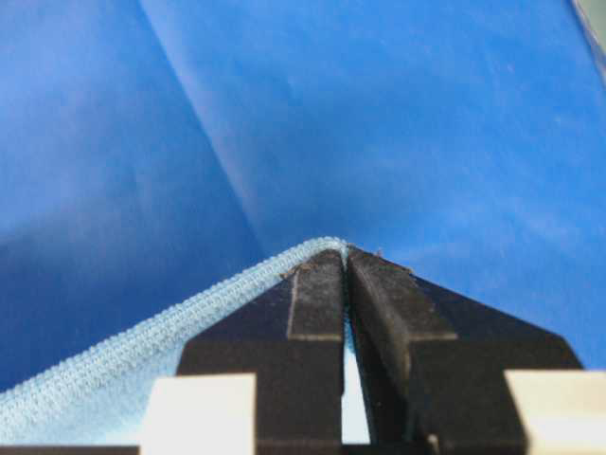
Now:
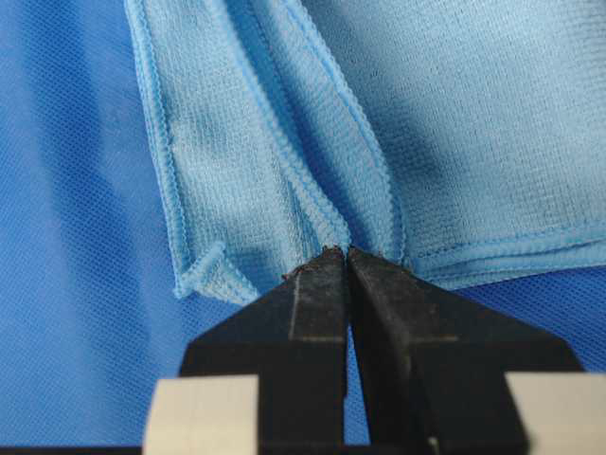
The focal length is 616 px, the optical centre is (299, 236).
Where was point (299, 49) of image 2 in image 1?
out of view
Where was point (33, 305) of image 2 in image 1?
out of view
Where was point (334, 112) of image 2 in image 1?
out of view
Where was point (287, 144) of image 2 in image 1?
out of view
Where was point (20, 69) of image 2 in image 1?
out of view
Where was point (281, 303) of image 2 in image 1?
on the gripper
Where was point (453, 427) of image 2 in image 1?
on the gripper
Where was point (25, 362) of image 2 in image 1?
out of view
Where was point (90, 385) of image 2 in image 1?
out of view
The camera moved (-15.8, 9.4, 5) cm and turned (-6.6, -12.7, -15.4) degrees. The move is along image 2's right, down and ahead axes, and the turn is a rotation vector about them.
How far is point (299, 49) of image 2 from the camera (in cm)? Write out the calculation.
In image 1: out of view, so can't triangulate
Depth ≈ 17.2 cm
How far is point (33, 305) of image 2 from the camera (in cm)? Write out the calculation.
In image 1: out of view, so can't triangulate
Depth ≈ 19.8 cm
